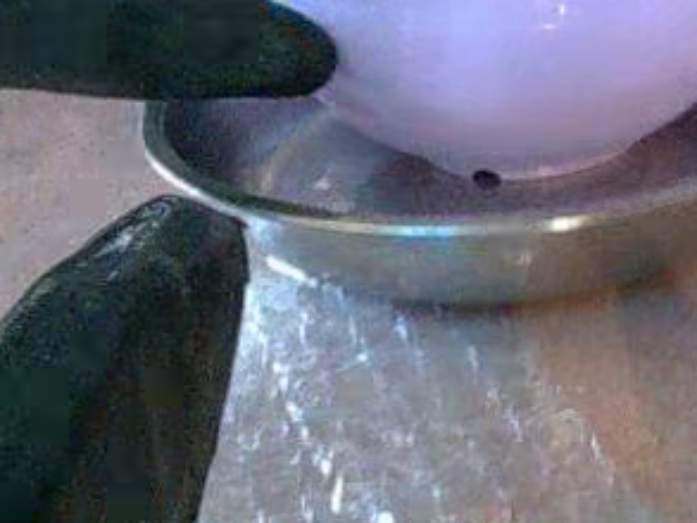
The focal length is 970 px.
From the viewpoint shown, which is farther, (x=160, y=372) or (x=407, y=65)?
(x=407, y=65)

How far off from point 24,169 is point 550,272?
0.197 m

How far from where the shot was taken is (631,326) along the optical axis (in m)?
0.196

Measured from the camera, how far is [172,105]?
0.797ft

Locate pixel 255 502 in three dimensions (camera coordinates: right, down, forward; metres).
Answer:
(-0.016, 0.042, 0.178)

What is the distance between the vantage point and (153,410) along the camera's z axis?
0.252 ft

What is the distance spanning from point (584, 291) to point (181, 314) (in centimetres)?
14.2

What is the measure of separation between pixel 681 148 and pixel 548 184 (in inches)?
1.48

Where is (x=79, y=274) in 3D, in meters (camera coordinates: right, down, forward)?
(-0.021, 0.001, 0.081)

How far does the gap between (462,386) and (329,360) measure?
0.031 meters

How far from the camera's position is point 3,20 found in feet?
0.611

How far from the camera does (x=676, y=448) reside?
167 millimetres

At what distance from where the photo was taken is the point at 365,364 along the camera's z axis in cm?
20.4

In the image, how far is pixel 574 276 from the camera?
0.190 m

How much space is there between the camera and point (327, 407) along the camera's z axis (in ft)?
0.641

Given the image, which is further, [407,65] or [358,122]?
[358,122]

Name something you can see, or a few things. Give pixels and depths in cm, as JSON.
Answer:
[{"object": "bowl", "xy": [560, 10], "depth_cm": 18.9}]

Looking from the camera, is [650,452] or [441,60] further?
[441,60]
